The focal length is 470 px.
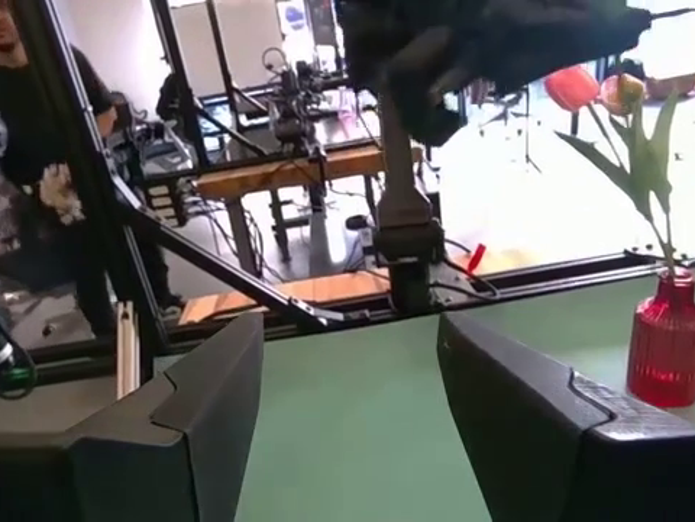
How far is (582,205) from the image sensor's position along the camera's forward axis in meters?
2.896

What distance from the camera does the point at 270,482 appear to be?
43.5 cm

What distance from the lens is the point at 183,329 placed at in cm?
67.5

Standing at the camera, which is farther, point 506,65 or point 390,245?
point 390,245

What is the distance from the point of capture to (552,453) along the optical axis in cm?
6.6

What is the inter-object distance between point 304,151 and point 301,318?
1.144 metres

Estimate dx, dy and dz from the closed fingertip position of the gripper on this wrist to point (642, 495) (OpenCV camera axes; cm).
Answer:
(2.8, 0.7, -5.8)

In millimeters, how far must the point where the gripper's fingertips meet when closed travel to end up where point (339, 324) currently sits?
540

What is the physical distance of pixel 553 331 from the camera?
0.587 m

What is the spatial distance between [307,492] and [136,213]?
1.217ft

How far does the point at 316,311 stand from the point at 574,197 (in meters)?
2.838

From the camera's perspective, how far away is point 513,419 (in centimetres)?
7.6

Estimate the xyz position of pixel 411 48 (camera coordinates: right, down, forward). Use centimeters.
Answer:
(3.8, -12.7, 28.3)

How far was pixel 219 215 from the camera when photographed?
1.809m

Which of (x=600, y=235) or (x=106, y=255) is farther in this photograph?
(x=600, y=235)

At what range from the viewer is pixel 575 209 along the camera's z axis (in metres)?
2.862

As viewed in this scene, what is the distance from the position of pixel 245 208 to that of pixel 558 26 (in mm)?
1528

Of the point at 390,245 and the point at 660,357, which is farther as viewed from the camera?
the point at 390,245

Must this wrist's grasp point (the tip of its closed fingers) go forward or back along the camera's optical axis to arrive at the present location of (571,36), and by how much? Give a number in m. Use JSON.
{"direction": "forward", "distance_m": 0.160}

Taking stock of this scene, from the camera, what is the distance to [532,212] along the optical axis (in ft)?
9.539

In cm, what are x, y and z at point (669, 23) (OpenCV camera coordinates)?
(248.7, -183.2, 375.4)

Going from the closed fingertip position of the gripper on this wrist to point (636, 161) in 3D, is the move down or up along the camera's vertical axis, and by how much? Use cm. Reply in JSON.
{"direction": "up", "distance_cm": 10.2}

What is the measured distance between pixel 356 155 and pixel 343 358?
1.137m

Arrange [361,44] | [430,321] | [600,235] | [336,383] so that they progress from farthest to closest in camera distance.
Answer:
[600,235], [430,321], [336,383], [361,44]

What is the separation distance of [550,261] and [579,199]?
2574 millimetres

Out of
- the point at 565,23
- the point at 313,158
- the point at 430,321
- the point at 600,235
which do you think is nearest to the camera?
the point at 565,23

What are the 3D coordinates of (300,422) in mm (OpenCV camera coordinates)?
(-51, 172, 501)
